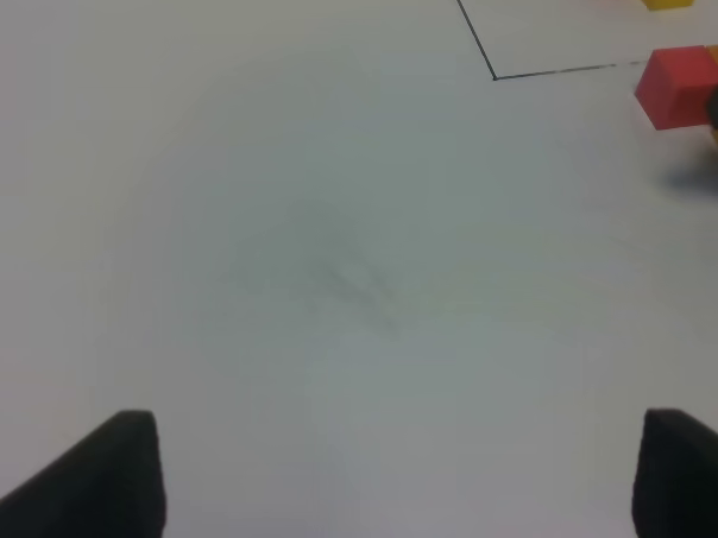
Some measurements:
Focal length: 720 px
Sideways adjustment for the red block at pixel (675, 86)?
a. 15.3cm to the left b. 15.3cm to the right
b. 15.3cm to the right
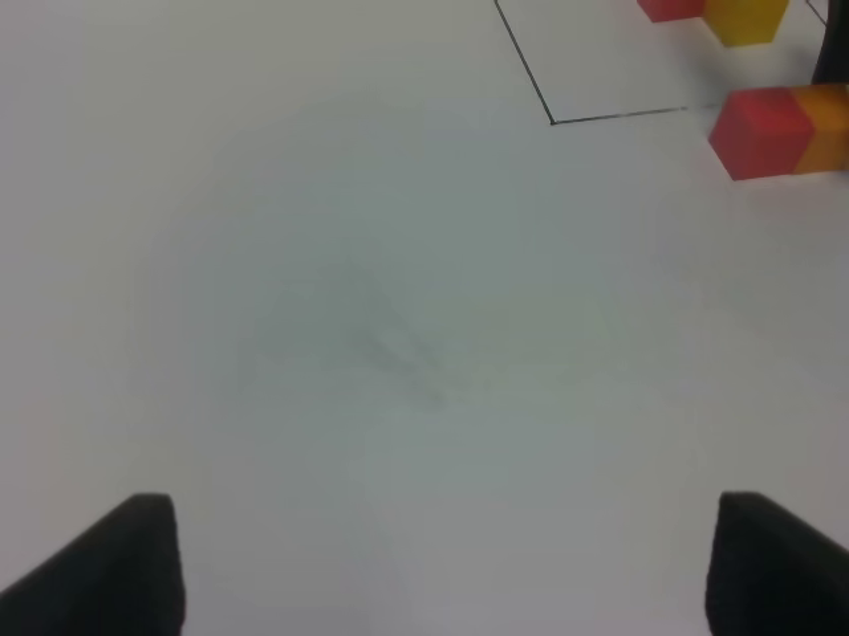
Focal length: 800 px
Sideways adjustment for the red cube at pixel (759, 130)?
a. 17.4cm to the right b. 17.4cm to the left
a. 17.4cm to the right
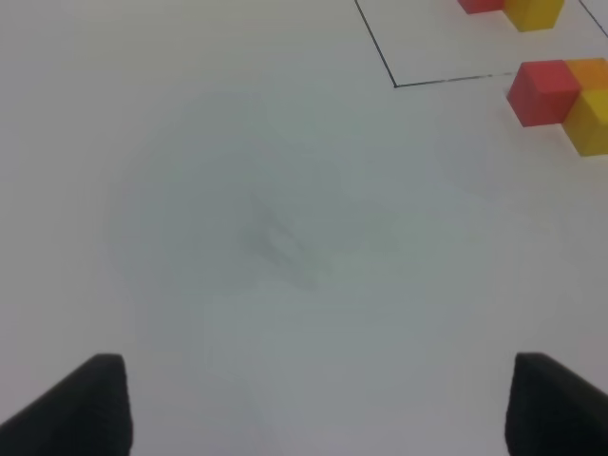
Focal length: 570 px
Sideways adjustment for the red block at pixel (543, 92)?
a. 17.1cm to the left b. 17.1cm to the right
b. 17.1cm to the right
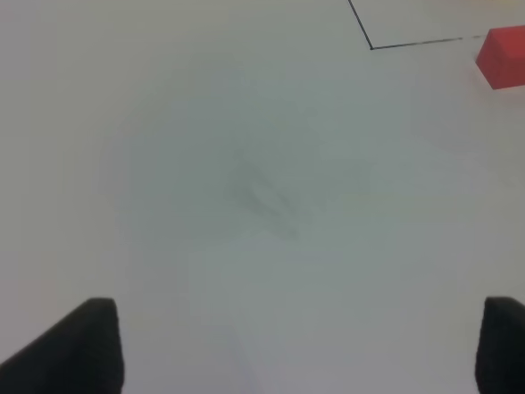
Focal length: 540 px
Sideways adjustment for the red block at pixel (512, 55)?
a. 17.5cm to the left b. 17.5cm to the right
b. 17.5cm to the right
